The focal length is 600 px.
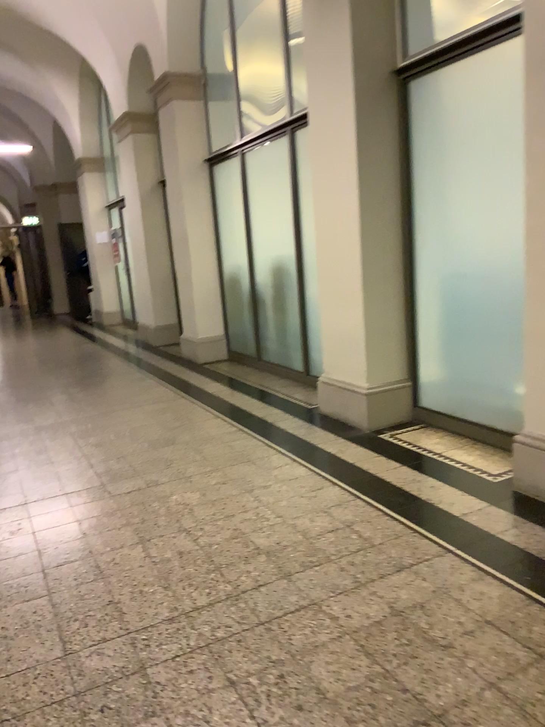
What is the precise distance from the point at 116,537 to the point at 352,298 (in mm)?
2084

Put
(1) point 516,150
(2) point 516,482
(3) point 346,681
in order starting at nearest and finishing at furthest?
(3) point 346,681
(2) point 516,482
(1) point 516,150

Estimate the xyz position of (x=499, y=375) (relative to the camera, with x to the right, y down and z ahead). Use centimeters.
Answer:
(123, 10, 325)

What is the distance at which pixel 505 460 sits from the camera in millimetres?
3148

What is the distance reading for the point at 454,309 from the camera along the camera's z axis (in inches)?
141

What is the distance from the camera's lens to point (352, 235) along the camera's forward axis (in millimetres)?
3793

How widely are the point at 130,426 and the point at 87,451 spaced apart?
1.80ft

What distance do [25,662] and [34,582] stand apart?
494 mm

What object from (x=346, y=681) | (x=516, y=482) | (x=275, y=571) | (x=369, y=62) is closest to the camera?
(x=346, y=681)

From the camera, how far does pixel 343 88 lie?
359 cm

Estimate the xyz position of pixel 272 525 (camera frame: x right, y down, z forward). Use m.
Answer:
(0.01, 0.75, 2.65)

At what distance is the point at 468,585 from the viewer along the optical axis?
210cm

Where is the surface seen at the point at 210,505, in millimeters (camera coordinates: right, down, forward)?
(-294, 721, 2898)

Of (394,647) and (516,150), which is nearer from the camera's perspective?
(394,647)

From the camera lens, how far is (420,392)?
4.10 m

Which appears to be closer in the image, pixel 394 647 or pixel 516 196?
pixel 394 647

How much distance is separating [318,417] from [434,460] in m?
1.14

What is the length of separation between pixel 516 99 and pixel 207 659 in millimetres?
2817

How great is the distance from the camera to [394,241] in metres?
3.90

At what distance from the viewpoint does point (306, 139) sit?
3.95 metres

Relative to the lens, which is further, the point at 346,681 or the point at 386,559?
the point at 386,559

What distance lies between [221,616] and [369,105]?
2998 mm

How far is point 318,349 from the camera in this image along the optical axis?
15.2 feet
